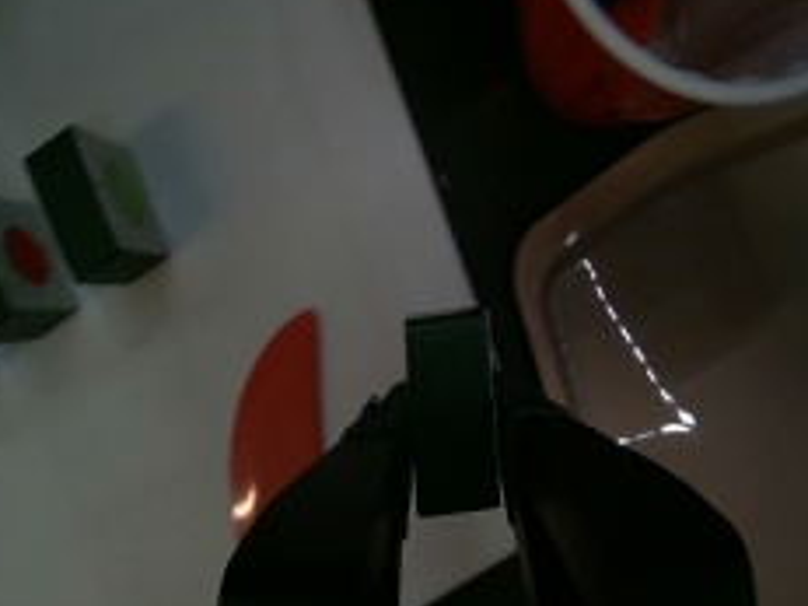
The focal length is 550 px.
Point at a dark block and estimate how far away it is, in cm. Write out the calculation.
Position in the image: (96, 197)
Edge pixels: (55, 223), (141, 185)
Span in pixels = √((141 - 55)² + (223 - 185)²) = 94 px
True span ≈ 3.4 cm
Distance from the camera = focal length × true span / span in pixels = 550 × 3.4 / 94 = 19.9 cm
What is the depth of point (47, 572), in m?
0.226
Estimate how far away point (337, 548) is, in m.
0.077
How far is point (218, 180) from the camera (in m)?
0.217
